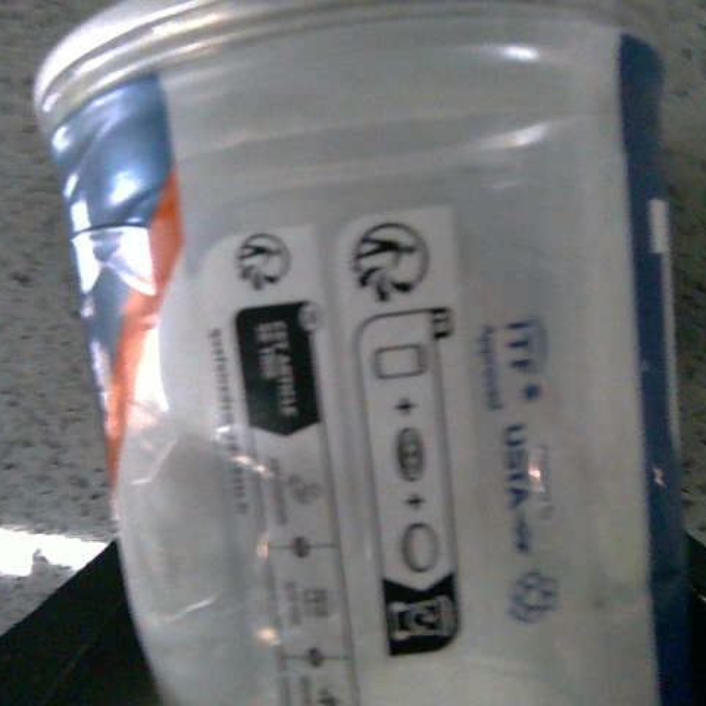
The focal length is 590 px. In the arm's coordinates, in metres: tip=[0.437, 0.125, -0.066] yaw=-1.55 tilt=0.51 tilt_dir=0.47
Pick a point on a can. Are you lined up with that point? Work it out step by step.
Can: at (371, 234)
Going straight down, the gripper lands at: (386, 491)
Offset right in the image ≈ 0.004 m
Offset up in the image ≈ 0.039 m
Image right, in the arm's axes = (cos(yaw), sin(yaw)) = (cos(-1.55), sin(-1.55)) = (0.021, -1.000)
Image up, in the arm's axes = (-sin(yaw), cos(yaw)) = (1.000, 0.021)
Move = offset right × image right + offset up × image up = 0.004 × (0.021, -1.000) + 0.039 × (1.000, 0.021) = (0.039, -0.003) m
Target = tip + move = (0.437, 0.125) + (0.039, -0.003) = (0.476, 0.122) m
Length of the move = √(0.039² + (-0.003)²) = 0.039 m
Lined up (within 0.02 m)? 0.039 ≥ 0.02, so no
